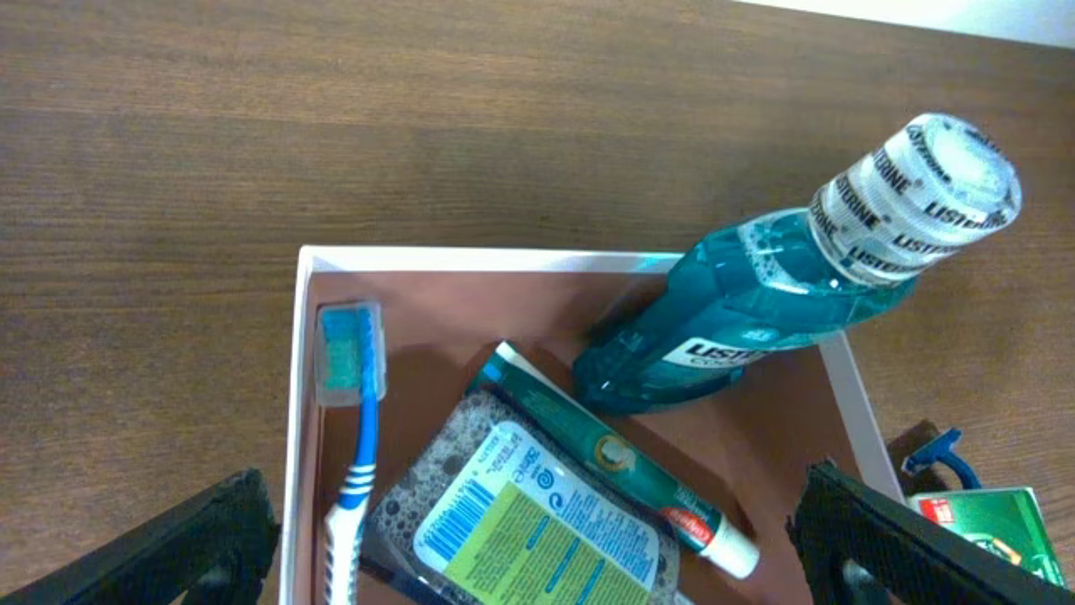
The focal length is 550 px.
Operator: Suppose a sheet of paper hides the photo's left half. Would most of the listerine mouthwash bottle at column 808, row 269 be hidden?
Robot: no
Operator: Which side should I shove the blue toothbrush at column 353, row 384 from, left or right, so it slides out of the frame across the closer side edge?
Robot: right
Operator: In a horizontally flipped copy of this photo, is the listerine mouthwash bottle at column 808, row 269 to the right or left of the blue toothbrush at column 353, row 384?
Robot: left
